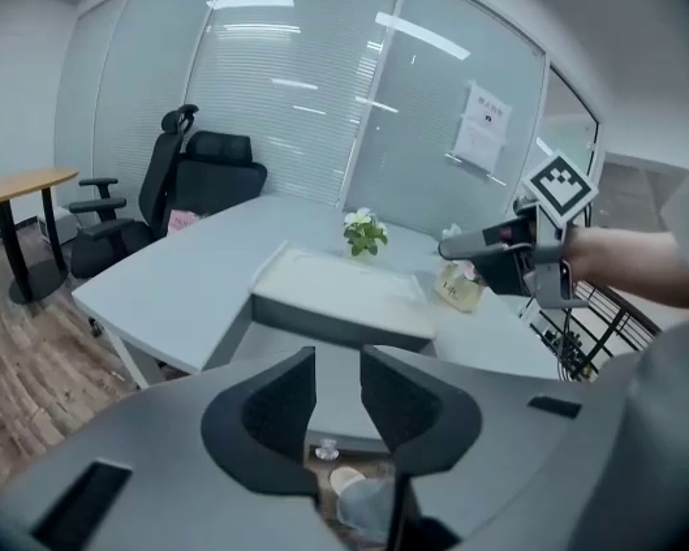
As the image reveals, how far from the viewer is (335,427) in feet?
0.56

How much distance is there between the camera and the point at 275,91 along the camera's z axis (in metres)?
0.73

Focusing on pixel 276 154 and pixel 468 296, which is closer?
pixel 468 296

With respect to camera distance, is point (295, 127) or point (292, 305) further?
point (295, 127)

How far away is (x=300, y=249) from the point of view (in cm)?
34.0

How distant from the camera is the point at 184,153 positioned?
712 millimetres

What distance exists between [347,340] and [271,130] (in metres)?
1.09

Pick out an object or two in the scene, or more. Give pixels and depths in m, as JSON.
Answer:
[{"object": "drawer", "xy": [339, 395], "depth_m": 0.208}]

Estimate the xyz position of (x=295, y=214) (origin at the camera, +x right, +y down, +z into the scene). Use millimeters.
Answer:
(-201, -247, 754)

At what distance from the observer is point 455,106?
784 mm

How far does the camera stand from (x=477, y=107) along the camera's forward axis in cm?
77.4

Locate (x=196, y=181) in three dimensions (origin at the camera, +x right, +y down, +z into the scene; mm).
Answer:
(-723, -441, 745)

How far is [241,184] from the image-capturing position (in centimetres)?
84.3

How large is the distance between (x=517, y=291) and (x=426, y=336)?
0.450 feet

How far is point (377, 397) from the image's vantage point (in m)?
0.09

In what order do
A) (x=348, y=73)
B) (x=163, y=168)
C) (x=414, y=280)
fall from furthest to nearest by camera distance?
(x=348, y=73), (x=163, y=168), (x=414, y=280)

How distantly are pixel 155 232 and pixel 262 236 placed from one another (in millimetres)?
720

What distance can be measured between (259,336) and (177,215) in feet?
2.52
